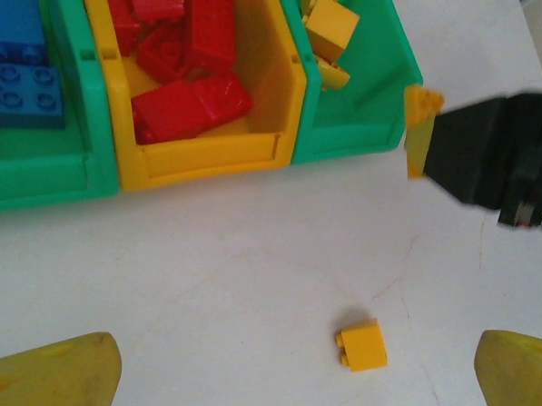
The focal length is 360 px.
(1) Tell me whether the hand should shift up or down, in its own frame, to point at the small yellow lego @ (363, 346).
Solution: down
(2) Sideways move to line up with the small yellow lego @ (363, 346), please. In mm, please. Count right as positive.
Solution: 54
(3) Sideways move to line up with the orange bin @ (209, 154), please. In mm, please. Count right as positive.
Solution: -55
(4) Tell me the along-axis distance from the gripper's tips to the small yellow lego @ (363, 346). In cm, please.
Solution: 13.7
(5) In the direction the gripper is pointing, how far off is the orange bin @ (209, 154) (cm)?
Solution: 15.4
